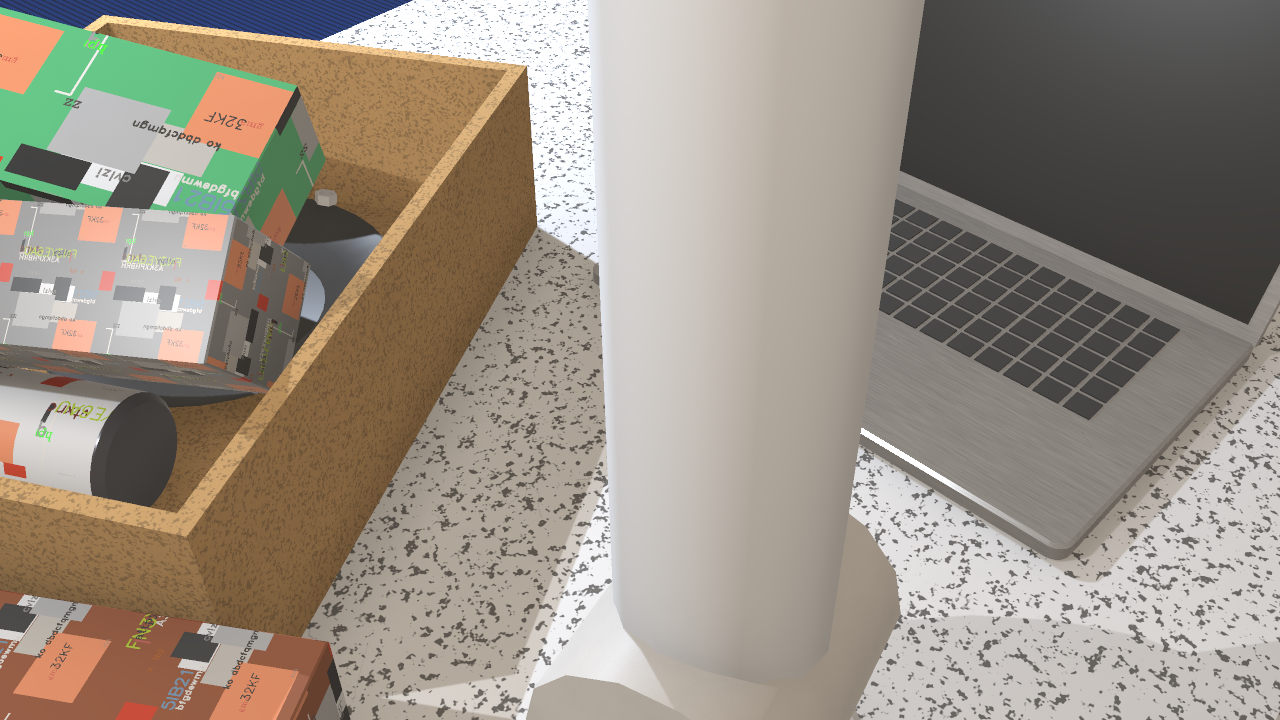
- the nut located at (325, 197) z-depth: 30.7 in
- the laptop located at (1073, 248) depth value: 29.7 in
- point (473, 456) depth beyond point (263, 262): 4.2 in
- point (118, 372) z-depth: 21.9 in
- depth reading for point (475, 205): 26.8 in
